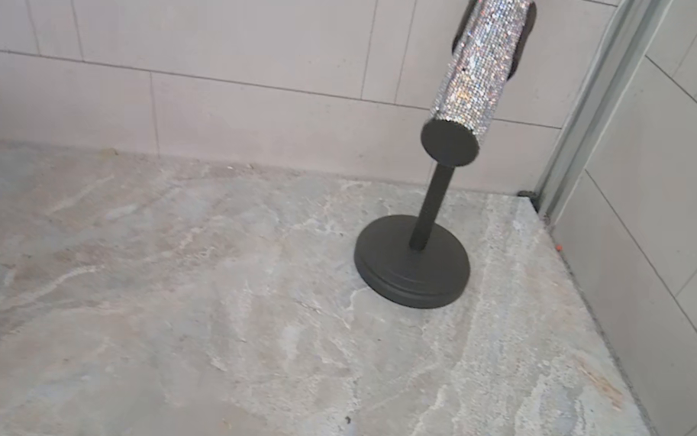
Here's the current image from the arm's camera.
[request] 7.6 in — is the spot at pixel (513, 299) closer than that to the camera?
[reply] No.
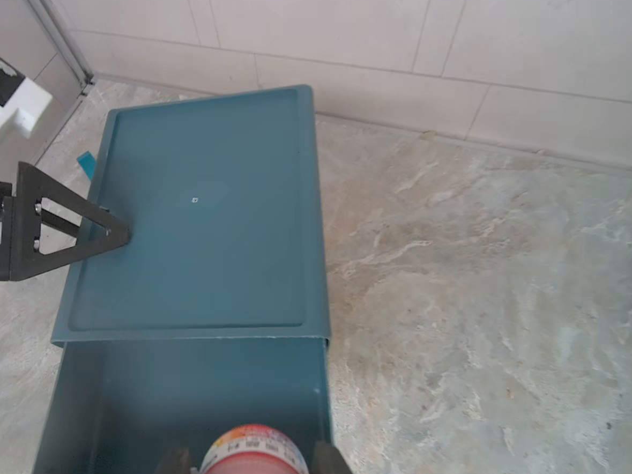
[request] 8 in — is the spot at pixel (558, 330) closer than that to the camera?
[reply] No.
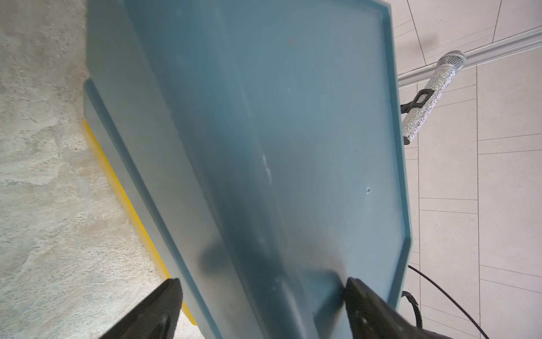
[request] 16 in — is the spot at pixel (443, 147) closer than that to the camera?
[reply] No.
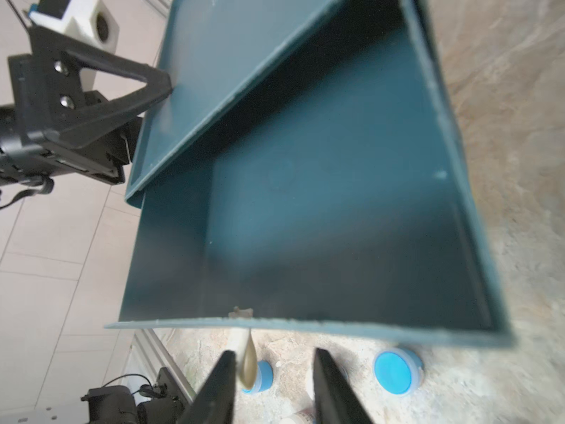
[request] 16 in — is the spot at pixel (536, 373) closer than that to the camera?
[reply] Yes.
